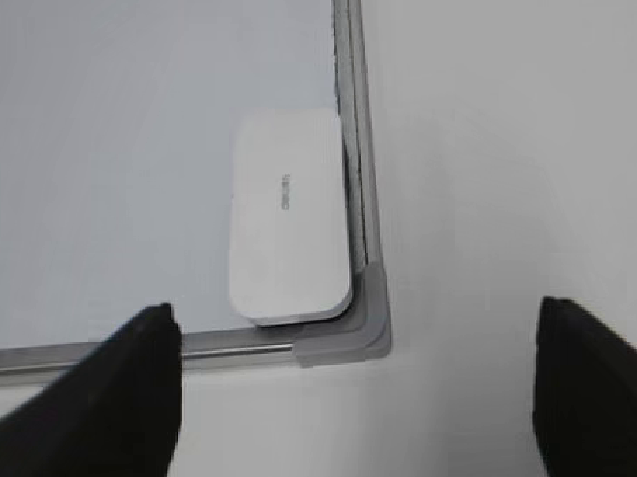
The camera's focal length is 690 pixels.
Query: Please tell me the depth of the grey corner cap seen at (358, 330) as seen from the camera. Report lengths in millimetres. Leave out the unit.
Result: 348
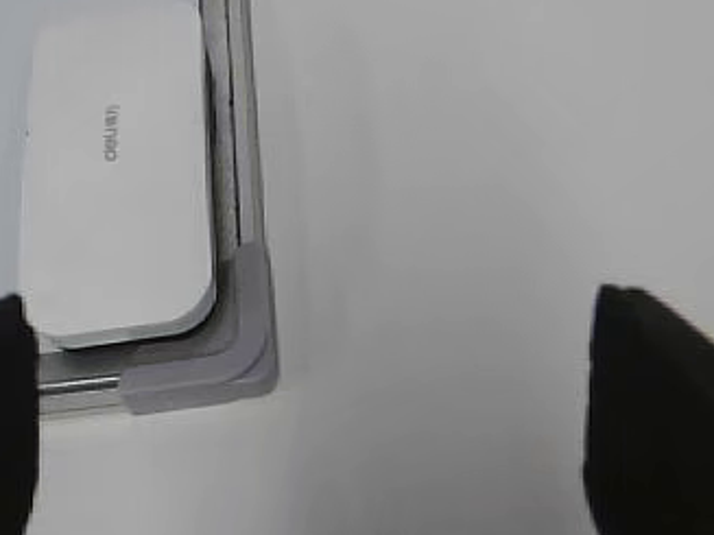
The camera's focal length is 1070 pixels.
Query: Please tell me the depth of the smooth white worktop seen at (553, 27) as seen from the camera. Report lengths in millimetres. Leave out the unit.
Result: 419
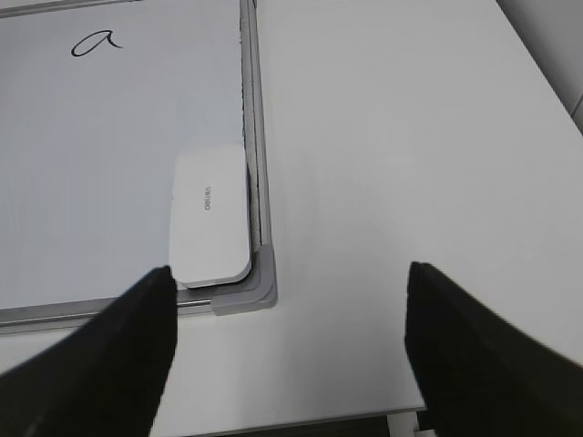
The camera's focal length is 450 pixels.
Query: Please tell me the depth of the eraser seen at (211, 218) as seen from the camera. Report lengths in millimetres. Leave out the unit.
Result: 355
